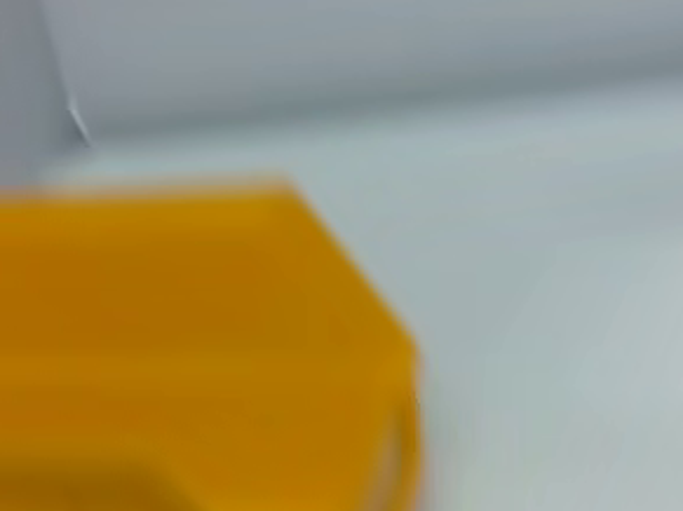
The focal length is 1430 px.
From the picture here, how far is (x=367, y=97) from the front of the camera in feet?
2.678

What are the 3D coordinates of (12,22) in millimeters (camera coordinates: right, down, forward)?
(-174, -124, 763)

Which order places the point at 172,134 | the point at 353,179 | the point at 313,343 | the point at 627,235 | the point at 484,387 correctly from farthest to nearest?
the point at 172,134
the point at 353,179
the point at 627,235
the point at 484,387
the point at 313,343

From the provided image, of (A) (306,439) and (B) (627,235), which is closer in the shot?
(A) (306,439)

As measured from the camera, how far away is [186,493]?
13.67 inches

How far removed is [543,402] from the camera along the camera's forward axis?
546 mm

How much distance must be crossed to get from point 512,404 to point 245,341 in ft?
0.409

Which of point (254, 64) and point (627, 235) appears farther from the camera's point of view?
point (254, 64)

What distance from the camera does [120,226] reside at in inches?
18.26

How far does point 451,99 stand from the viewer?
2.661 feet

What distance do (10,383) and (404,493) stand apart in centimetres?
15.0

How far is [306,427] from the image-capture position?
1.570ft

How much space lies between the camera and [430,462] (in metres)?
0.522

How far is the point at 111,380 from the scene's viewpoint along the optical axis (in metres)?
0.492

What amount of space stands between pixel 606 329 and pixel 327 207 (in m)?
0.184

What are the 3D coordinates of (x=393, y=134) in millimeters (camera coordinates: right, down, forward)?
(27, -65, 783)

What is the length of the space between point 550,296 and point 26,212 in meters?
0.241

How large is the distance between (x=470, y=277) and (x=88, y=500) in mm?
314

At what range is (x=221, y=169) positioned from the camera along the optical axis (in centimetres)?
78.2

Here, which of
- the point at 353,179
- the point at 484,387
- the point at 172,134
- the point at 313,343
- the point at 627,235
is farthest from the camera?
the point at 172,134

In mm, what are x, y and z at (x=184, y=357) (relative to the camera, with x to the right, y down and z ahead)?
(-53, 35, 482)

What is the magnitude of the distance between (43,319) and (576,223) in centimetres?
27.6

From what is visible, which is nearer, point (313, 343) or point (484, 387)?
point (313, 343)
